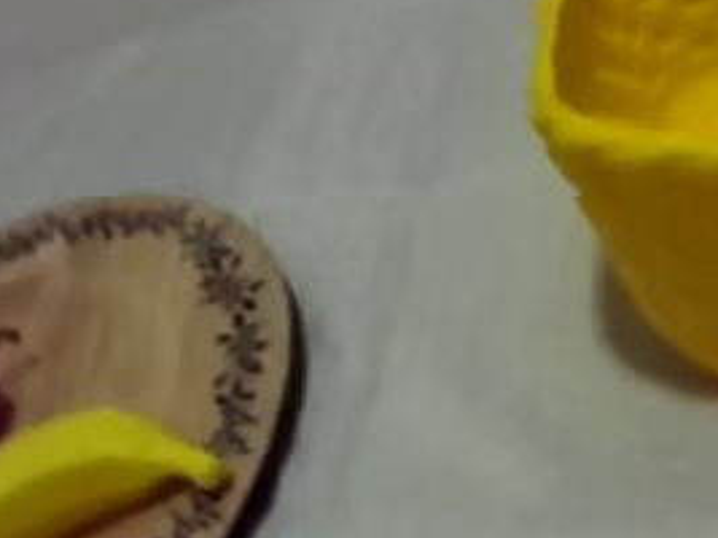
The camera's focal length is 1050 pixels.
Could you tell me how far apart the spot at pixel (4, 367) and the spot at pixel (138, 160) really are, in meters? About 0.153 m.
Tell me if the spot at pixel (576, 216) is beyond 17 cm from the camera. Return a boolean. True
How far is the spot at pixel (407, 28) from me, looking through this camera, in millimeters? About 580 mm.
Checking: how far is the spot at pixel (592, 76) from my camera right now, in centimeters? About 36.1 cm.
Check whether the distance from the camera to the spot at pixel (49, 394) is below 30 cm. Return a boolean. False
